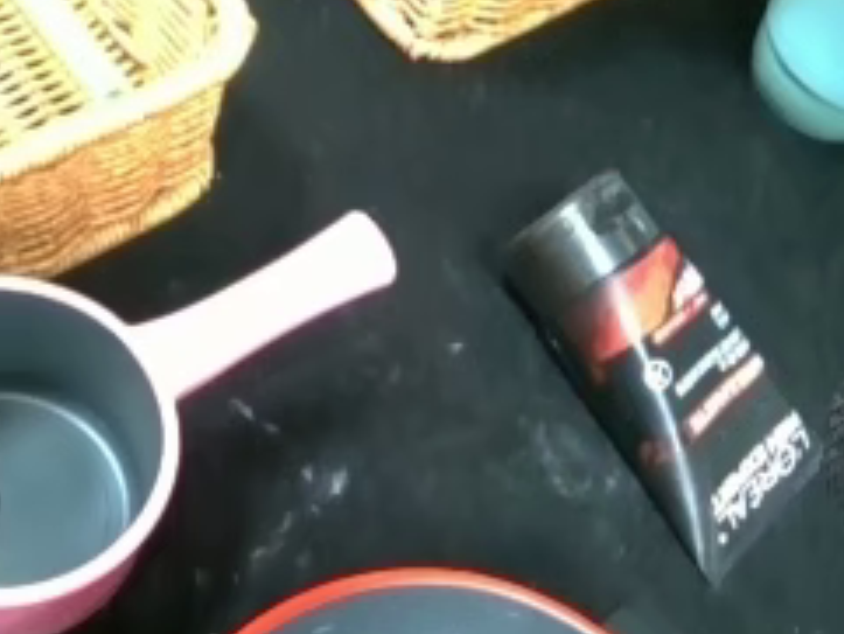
1. If the arm swaps the places of the black tube and the pink saucepan, which way does the pink saucepan travel in the image, left or right?
right
2. Would choosing the black tube be an error if the request was for whichever of the black tube and the pink saucepan is further left in the image?
yes
